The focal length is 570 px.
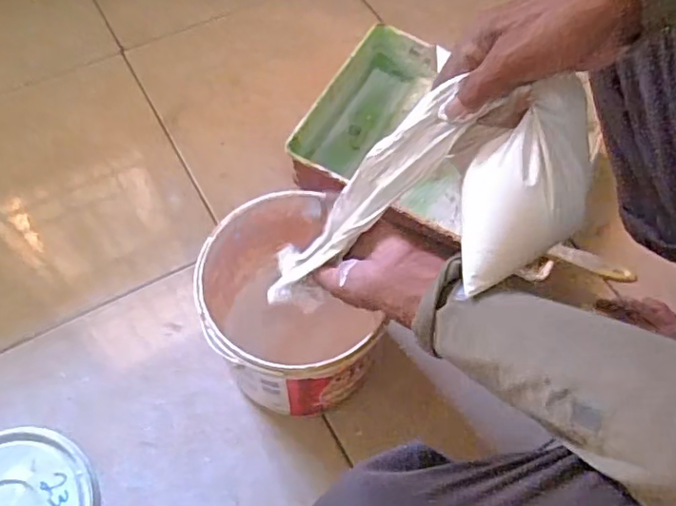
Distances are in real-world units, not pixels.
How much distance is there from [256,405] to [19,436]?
10.14 inches

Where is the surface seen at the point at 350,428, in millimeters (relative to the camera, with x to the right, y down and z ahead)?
(14, 193, 631)

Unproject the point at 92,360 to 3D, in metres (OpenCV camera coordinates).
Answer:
(-0.284, 0.124, 0.665)

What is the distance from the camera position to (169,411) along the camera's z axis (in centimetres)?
64.0

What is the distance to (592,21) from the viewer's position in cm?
33.2

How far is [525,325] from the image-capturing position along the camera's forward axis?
1.217ft

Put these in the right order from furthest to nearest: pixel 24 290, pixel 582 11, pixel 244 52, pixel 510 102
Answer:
pixel 244 52 > pixel 24 290 > pixel 510 102 > pixel 582 11

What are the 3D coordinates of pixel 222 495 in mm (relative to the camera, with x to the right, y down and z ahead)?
(-120, 251, 595)

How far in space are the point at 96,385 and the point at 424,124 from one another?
482mm

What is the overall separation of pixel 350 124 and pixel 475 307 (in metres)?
0.512

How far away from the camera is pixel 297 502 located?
23.30 inches

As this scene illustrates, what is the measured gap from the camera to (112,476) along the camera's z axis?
603 millimetres

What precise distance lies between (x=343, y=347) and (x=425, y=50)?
430 millimetres

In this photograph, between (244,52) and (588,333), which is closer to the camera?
(588,333)

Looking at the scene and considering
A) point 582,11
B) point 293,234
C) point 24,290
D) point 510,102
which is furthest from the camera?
point 24,290

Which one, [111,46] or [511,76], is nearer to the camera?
[511,76]

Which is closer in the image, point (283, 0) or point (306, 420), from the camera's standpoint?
point (306, 420)

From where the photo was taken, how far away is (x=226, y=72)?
884 millimetres

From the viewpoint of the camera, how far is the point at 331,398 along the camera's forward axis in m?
0.630

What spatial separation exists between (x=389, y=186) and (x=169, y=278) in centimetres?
38.3

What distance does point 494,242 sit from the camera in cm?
38.0

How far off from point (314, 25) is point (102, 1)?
36.3 cm

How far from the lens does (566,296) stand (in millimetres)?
700
